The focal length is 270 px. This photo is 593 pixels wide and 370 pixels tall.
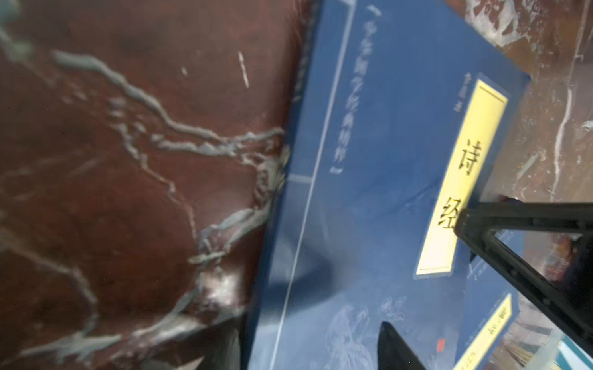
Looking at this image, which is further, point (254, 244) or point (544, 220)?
point (544, 220)

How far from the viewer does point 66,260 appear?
68 millimetres

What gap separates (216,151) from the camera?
0.256 ft

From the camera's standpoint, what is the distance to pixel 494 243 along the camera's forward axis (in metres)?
0.13

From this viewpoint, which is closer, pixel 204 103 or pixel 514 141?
pixel 204 103

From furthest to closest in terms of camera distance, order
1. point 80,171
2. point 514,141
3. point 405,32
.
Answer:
1. point 514,141
2. point 405,32
3. point 80,171

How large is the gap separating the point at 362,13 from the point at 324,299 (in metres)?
0.09

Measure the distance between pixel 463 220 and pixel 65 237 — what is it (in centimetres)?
16.2

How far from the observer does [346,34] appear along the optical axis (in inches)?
3.12

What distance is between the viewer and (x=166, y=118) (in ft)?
0.23

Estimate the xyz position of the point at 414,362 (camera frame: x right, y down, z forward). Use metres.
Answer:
(0.032, 0.046, 0.072)

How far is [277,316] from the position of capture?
95mm

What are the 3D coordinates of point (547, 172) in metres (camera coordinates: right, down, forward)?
(0.221, -0.010, 0.225)

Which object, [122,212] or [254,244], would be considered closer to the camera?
[122,212]

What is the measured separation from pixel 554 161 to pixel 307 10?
0.27 m

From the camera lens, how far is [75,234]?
2.65 inches

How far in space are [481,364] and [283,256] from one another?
0.821 feet

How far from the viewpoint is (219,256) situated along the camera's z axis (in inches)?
3.47

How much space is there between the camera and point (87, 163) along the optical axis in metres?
0.06

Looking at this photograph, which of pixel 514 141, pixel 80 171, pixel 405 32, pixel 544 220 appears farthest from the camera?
pixel 514 141

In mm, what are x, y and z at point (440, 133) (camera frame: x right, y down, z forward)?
(63, -21, 114)

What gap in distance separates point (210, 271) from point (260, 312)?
22mm
